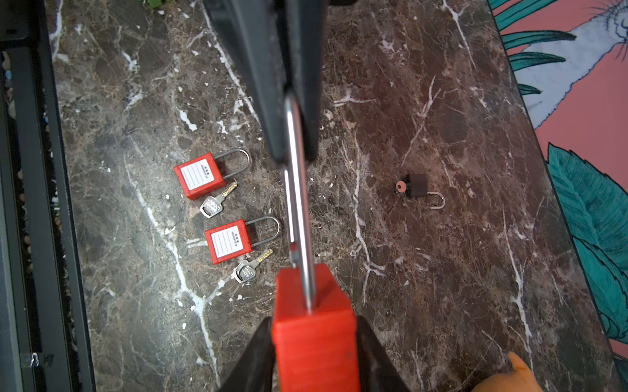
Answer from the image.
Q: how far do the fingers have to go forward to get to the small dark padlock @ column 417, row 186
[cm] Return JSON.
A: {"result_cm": 24.0}
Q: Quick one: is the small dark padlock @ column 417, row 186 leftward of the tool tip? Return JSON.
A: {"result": false}
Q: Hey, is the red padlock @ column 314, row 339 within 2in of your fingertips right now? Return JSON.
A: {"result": true}
